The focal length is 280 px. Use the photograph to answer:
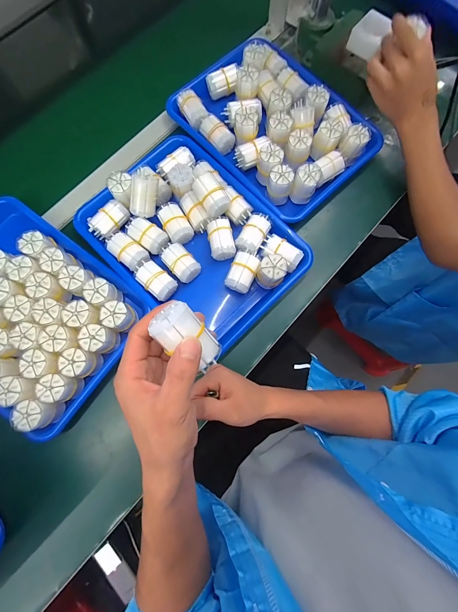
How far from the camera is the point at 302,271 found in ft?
1.430

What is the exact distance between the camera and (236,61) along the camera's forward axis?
0.493 metres

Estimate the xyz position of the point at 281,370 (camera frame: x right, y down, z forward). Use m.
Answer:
(0.106, 0.130, 0.558)

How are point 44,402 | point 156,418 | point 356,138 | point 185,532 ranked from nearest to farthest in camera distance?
point 156,418 → point 185,532 → point 44,402 → point 356,138

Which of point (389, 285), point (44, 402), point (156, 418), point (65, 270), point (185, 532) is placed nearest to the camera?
point (156, 418)

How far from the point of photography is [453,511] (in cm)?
20.3

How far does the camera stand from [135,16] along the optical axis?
829 millimetres

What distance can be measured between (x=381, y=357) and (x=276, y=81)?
3.026 feet

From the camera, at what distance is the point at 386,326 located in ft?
2.417

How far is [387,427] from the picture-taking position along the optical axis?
14.50 inches

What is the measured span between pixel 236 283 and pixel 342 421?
24.2 cm

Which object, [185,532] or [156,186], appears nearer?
[185,532]

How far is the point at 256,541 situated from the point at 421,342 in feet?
2.160

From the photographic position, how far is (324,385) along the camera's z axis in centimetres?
52.4

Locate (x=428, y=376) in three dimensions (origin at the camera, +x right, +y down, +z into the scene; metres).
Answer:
(0.809, 0.286, 1.116)

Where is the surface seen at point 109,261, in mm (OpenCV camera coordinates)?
(-187, -70, 429)

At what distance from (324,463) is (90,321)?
0.365 metres

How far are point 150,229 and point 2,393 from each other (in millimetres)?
297

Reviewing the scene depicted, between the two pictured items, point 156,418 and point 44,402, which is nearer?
point 156,418

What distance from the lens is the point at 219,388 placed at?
340mm

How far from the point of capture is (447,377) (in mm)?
1063

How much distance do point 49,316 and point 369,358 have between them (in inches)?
41.78

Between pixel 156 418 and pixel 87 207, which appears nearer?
pixel 156 418
